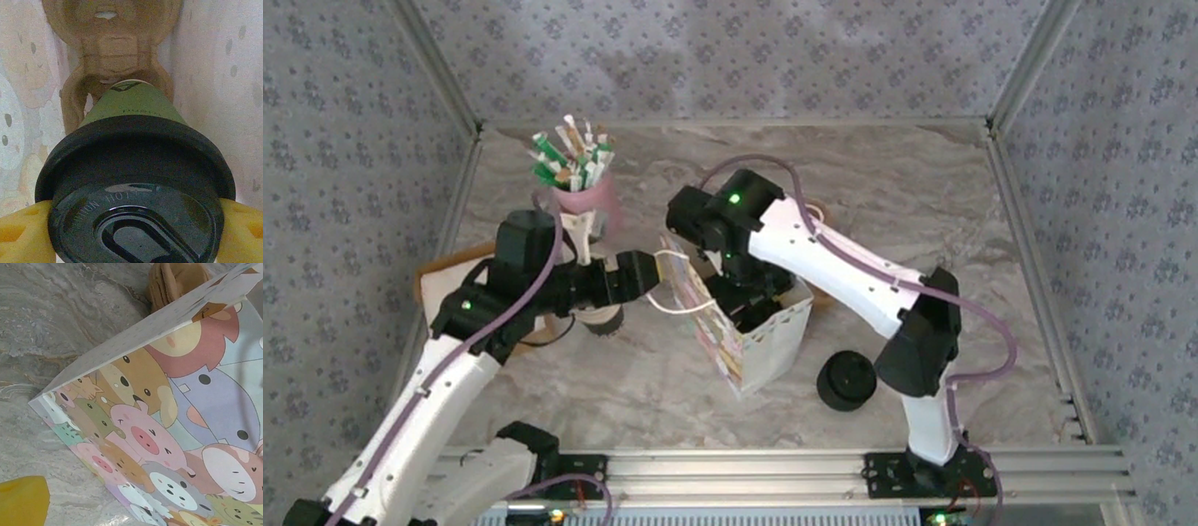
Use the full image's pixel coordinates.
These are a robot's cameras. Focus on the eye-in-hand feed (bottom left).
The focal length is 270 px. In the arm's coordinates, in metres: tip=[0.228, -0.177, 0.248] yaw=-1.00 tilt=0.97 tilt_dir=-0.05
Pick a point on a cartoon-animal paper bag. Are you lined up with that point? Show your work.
Cartoon-animal paper bag: pixel (198, 431)
Where the gripper would land, going straight down: (13, 476)
Error right in the picture ≈ 0.061 m
Error up in the picture ≈ 0.030 m
Picture right, in the arm's axes = (cos(yaw), sin(yaw)) = (cos(-1.00), sin(-1.00)) = (0.540, -0.841)
Picture up, in the arm's axes = (-sin(yaw), cos(yaw)) = (0.841, 0.540)
Move = error right · picture right + error up · picture up = 0.061 · (0.540, -0.841) + 0.030 · (0.841, 0.540) = (0.058, -0.035) m
New position = tip + move = (0.228, -0.177) + (0.058, -0.035) = (0.286, -0.212) m
Length of the move = √(0.058² + (-0.035)²) = 0.068 m
Lined up (within 0.02 m)? 0.068 ≥ 0.02, so no
